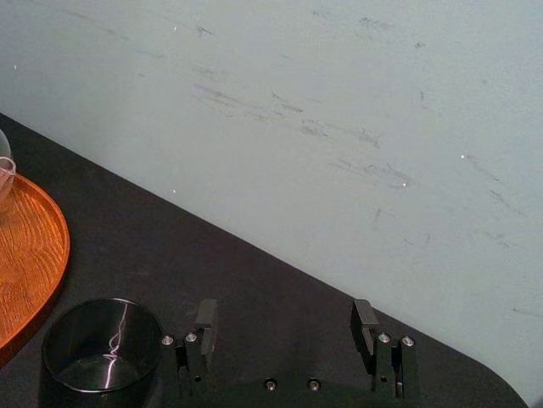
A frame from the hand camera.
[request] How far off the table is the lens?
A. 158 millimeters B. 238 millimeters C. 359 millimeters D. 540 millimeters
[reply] B.
